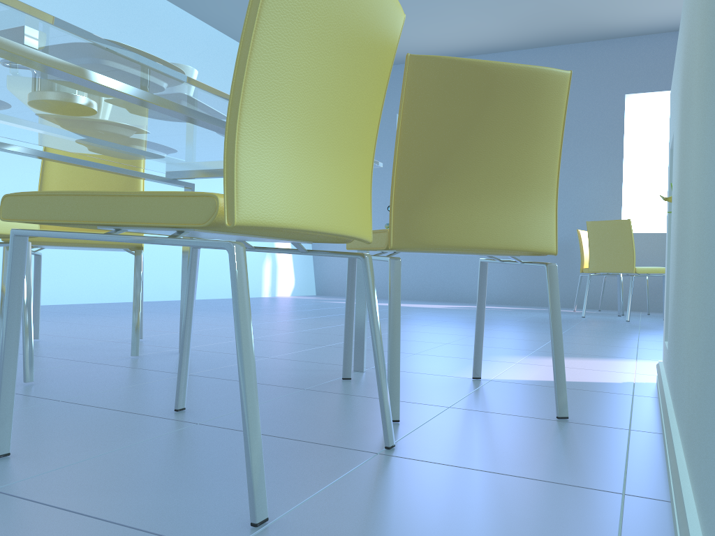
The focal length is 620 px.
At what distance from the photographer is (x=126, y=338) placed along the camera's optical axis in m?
2.37

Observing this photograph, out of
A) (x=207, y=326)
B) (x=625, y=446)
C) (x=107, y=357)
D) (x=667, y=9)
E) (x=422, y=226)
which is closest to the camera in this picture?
(x=625, y=446)

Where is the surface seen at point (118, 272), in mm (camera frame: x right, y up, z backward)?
(-1752, -33, -4536)

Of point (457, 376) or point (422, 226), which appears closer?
point (422, 226)

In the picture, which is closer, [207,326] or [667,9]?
[207,326]

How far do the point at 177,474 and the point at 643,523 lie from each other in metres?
0.59

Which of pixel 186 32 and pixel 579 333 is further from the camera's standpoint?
pixel 186 32

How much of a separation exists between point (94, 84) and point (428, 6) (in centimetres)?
477

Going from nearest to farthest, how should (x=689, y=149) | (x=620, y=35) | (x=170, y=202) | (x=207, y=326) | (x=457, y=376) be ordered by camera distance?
1. (x=170, y=202)
2. (x=689, y=149)
3. (x=457, y=376)
4. (x=207, y=326)
5. (x=620, y=35)

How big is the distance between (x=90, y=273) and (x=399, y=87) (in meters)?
3.78

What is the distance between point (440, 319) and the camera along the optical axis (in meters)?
3.88

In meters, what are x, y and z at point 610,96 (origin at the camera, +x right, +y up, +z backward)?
(2.33, 1.58, -5.71)

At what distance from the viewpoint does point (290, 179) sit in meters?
0.78

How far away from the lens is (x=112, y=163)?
2.27 m

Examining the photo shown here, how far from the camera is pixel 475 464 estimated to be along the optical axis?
3.04 ft

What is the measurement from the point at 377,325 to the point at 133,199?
43cm

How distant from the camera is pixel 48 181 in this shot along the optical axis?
2173 mm

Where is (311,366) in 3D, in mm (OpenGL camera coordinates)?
(-136, -290, -1815)

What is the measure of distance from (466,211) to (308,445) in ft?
1.79

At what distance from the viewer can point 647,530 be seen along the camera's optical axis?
2.30 feet

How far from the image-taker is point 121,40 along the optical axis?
4.65 metres

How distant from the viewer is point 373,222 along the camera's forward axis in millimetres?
6686

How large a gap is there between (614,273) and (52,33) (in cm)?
455
